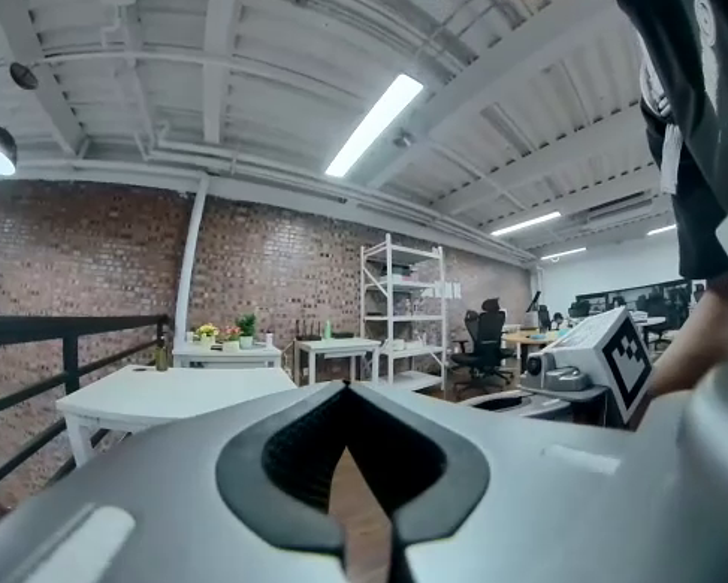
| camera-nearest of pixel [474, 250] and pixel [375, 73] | pixel [375, 73] |
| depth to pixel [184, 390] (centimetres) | 65 |
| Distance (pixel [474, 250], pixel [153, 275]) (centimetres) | 541 |
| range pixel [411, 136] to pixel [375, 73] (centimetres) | 62 |
